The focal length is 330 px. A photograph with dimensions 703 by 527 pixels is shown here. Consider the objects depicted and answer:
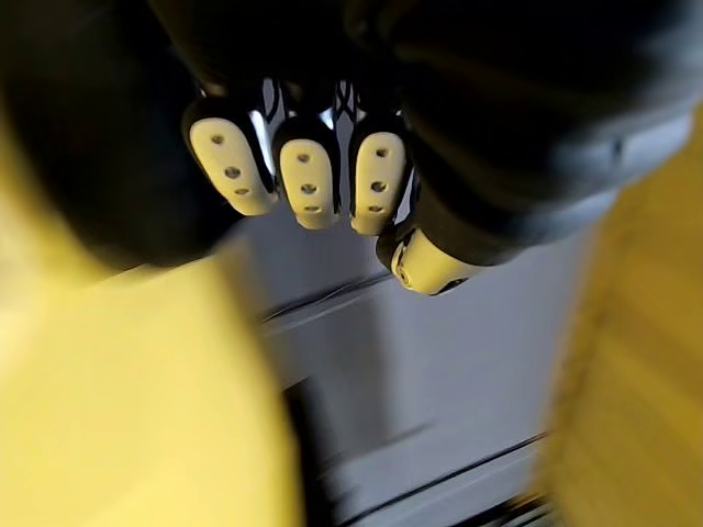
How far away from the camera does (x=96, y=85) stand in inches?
4.67

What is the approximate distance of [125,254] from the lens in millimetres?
154

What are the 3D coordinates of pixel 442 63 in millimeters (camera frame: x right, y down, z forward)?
(13, -35, 55)

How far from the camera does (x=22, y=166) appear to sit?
0.408 ft

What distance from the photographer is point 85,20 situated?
11.2 centimetres

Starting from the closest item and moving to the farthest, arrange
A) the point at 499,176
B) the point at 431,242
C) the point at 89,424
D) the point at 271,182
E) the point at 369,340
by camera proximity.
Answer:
1. the point at 499,176
2. the point at 431,242
3. the point at 271,182
4. the point at 89,424
5. the point at 369,340

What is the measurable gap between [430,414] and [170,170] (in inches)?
54.17

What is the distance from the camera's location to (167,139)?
0.463 ft

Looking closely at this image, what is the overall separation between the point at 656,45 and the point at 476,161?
28 millimetres

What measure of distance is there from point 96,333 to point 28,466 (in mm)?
58

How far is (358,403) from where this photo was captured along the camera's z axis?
45.01 inches

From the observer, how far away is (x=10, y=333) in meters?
0.129

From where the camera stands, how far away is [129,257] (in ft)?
0.510

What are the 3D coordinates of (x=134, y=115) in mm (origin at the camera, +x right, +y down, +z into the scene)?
(-89, -61, 129)

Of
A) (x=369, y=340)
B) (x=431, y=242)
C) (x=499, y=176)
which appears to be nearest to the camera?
(x=499, y=176)

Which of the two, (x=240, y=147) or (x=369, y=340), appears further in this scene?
(x=369, y=340)

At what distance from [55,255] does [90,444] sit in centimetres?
9.1

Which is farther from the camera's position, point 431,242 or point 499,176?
point 431,242

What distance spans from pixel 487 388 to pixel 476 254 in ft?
4.884

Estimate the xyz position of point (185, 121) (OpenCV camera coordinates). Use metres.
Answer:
(-0.049, -0.042, 0.092)

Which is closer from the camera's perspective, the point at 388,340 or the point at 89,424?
the point at 89,424

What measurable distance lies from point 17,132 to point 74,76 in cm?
3.3

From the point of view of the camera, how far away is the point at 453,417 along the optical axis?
1.400 meters
